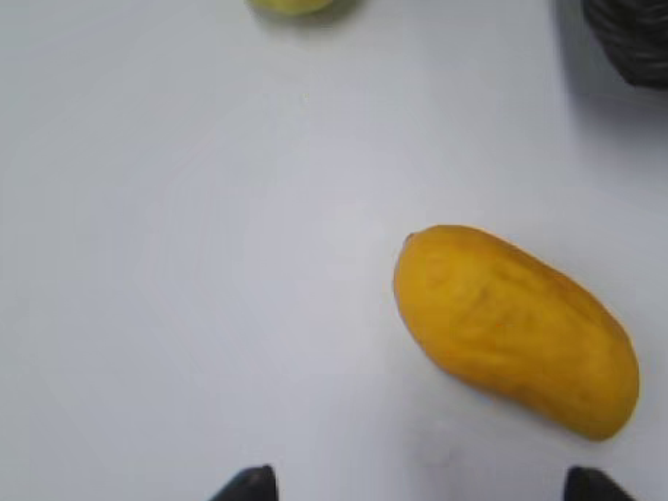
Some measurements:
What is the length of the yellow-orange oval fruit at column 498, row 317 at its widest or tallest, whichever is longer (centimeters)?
11.3
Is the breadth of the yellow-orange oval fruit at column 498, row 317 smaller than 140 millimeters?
Yes.
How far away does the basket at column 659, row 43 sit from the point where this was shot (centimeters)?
24.4
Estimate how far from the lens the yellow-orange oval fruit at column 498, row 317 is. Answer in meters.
0.292
